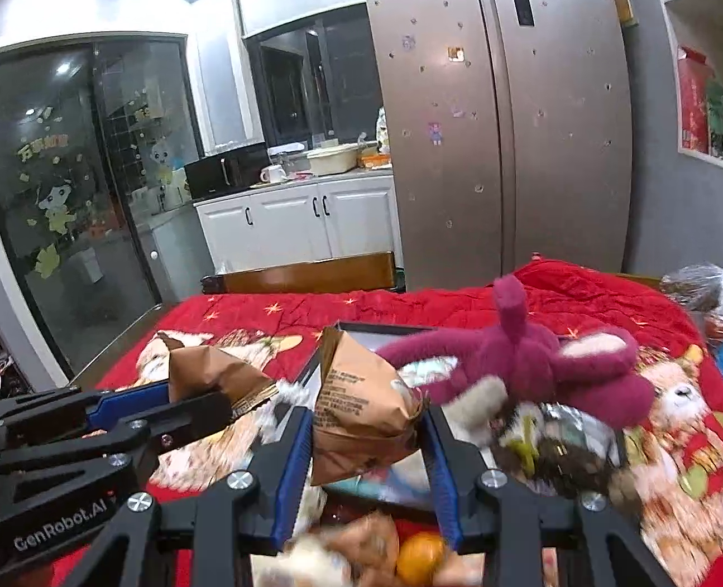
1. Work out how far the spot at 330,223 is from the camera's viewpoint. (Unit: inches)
70.9
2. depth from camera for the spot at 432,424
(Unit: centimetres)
9.9
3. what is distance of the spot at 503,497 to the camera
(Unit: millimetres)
65
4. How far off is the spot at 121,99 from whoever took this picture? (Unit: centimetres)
141.7
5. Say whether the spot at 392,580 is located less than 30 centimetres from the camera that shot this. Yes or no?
Yes
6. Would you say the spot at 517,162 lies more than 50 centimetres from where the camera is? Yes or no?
Yes
